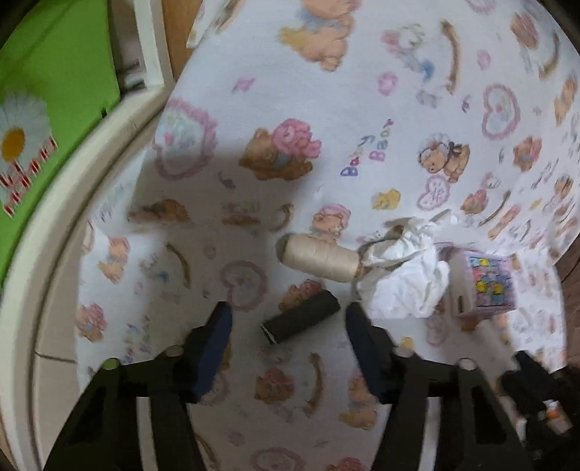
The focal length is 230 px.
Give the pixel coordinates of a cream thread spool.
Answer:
[319, 258]

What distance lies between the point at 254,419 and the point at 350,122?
0.556 ft

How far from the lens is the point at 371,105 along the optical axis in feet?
0.275

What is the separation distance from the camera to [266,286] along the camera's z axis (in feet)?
0.509

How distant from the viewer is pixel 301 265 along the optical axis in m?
0.153

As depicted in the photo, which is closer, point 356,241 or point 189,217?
point 189,217

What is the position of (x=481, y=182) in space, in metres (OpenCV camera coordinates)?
(0.130, -0.038, 0.116)

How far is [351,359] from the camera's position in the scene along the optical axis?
133 millimetres

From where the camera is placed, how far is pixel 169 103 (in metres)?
0.068

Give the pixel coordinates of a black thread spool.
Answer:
[300,316]

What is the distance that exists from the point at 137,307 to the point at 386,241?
18.7 cm

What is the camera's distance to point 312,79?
70mm

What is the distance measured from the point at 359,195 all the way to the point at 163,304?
149 millimetres

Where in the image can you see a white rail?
(62, 228)

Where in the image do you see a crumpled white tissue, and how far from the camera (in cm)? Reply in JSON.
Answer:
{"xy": [402, 280], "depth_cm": 14.0}

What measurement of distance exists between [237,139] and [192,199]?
0.039 meters

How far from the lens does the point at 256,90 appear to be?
6.9 cm

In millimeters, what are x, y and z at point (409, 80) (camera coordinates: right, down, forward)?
(51, -67, 74)

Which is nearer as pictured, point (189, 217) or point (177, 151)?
point (177, 151)

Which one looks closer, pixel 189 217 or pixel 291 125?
pixel 291 125

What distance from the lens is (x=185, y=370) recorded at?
6.5cm
